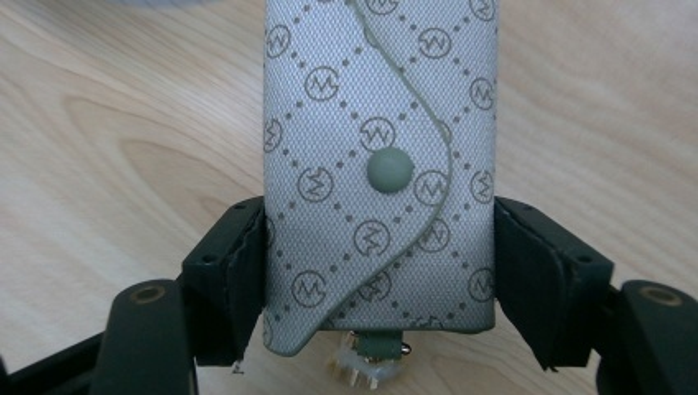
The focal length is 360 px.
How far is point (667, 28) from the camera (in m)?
0.149
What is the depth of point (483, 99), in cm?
8.5
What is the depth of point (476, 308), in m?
0.086
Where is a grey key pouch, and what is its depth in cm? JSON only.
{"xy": [379, 165], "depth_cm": 8.1}
